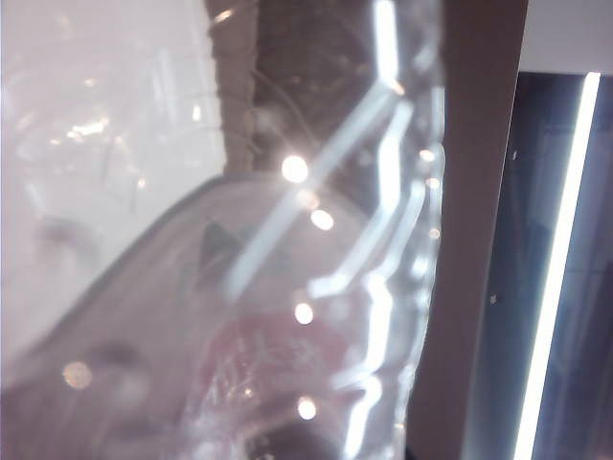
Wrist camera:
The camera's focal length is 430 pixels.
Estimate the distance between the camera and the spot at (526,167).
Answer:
8.8 ft
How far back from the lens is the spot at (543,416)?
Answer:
9.1 ft
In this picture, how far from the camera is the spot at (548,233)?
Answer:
8.8 ft
